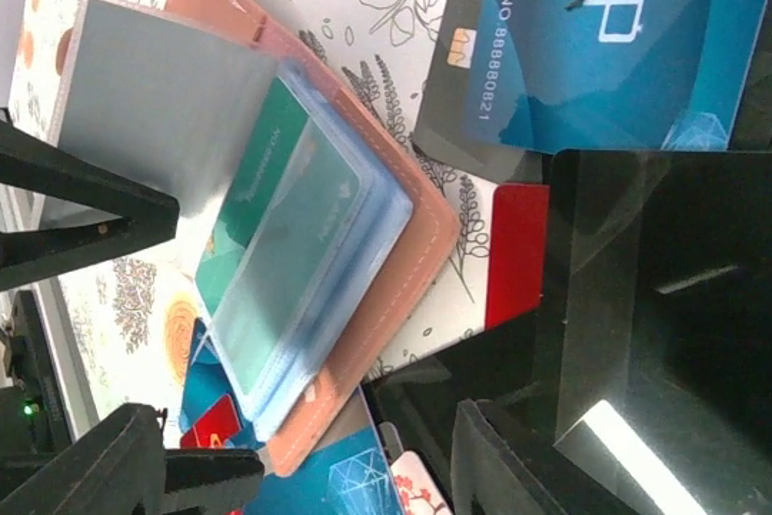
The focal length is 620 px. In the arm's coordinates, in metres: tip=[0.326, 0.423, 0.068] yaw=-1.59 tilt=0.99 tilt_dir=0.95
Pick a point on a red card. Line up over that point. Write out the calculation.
Red card: pixel (521, 198)
Where the gripper would land: (520, 386)
Error right in the picture ≈ 0.002 m
Error up in the picture ≈ 0.039 m
Picture right, in the arm's axes = (cos(yaw), sin(yaw)) = (cos(-1.59), sin(-1.59)) = (-0.019, -1.000)
Picture up, in the arm's axes = (-sin(yaw), cos(yaw)) = (1.000, -0.019)
Move = error right · picture right + error up · picture up = 0.002 · (-0.019, -1.000) + 0.039 · (1.000, -0.019) = (0.039, -0.003) m
Goal = tip + move = (0.326, 0.423) + (0.039, -0.003) = (0.365, 0.420) m
Distance to move = √(0.039² + (-0.003)²) = 0.039 m
Lined up before the move (within 0.02 m)? 0.039 ≥ 0.02, so no
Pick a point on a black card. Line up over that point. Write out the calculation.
Black card: pixel (499, 162)
Where the gripper would land: (520, 386)
Error right in the picture ≈ -0.003 m
Error up in the picture ≈ 0.048 m
Picture right, in the arm's axes = (cos(yaw), sin(yaw)) = (cos(-1.59), sin(-1.59)) = (-0.019, -1.000)
Picture up, in the arm's axes = (-sin(yaw), cos(yaw)) = (1.000, -0.019)
Move = error right · picture right + error up · picture up = -0.003 · (-0.019, -1.000) + 0.048 · (1.000, -0.019) = (0.048, 0.002) m
Goal = tip + move = (0.326, 0.423) + (0.048, 0.002) = (0.374, 0.425) m
Distance to move = √(0.048² + 0.002²) = 0.048 m
Lined up before the move (within 0.02 m)? 0.048 ≥ 0.02, so no
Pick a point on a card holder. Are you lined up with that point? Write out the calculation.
Card holder: pixel (209, 0)
Where the gripper would land: (520, 386)
Error right in the picture ≈ -0.115 m
Error up in the picture ≈ 0.119 m
Picture right, in the arm's axes = (cos(yaw), sin(yaw)) = (cos(-1.59), sin(-1.59)) = (-0.019, -1.000)
Picture up, in the arm's axes = (-sin(yaw), cos(yaw)) = (1.000, -0.019)
Move = error right · picture right + error up · picture up = -0.115 · (-0.019, -1.000) + 0.119 · (1.000, -0.019) = (0.121, 0.113) m
Goal = tip + move = (0.326, 0.423) + (0.121, 0.113) = (0.447, 0.536) m
Distance to move = √(0.121² + 0.113²) = 0.166 m
Lined up (within 0.02 m)? 0.166 ≥ 0.02, so no
